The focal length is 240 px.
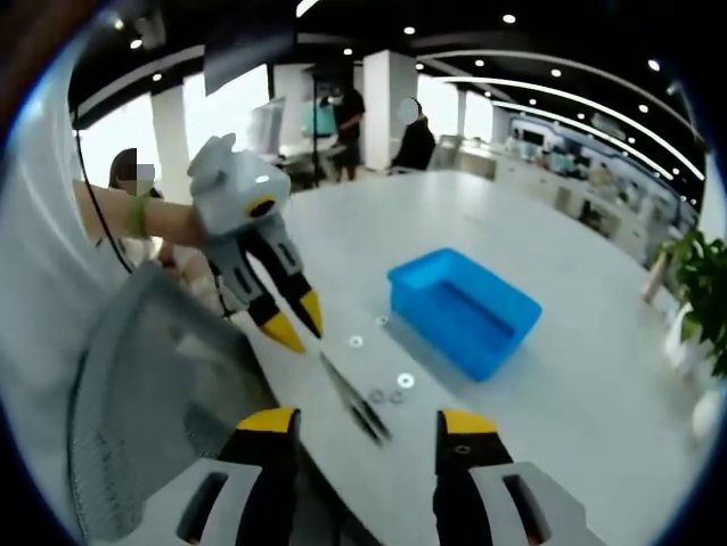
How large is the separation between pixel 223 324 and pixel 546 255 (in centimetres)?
64.1

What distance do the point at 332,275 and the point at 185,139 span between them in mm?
4111

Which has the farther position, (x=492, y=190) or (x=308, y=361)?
(x=492, y=190)

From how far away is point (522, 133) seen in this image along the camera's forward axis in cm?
362.0

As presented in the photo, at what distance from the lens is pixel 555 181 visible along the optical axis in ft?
5.892

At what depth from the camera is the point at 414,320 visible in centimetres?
28.5

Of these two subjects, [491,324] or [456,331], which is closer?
[456,331]

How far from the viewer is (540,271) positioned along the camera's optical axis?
39.6 centimetres

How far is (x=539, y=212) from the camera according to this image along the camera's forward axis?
0.727 m

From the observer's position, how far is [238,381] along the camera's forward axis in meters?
0.221

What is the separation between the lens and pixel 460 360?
23.2cm

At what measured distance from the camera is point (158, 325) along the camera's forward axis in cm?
16.5

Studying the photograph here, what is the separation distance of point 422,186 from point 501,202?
30.6 centimetres

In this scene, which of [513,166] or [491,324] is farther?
[513,166]

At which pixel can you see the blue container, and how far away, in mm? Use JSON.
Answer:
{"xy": [464, 309], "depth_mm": 309}

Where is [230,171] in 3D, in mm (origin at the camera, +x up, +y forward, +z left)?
(77, 148, 97)

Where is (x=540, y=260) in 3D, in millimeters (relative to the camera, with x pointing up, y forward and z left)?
(36, 433, -393)

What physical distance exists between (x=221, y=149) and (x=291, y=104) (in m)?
4.220
